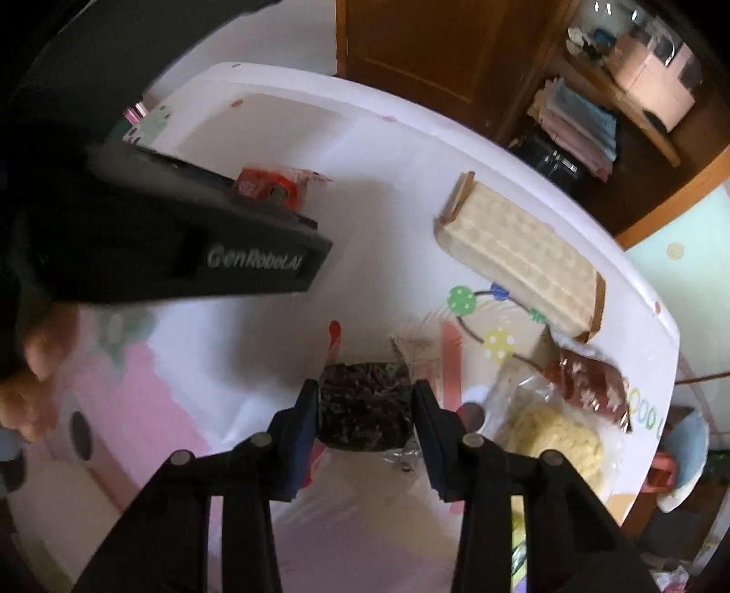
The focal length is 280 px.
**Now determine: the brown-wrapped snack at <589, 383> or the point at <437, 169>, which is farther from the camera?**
Probably the point at <437, 169>.

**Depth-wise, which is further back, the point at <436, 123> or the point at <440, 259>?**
the point at <436, 123>

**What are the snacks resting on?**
A table with a white, colourfully printed cover.

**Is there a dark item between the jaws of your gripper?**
Yes, a dark wrapped item is between the jaws.

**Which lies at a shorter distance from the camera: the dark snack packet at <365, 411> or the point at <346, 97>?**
Going with the dark snack packet at <365, 411>.

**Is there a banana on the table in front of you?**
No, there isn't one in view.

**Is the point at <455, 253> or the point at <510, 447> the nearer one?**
The point at <510, 447>, by the look of it.

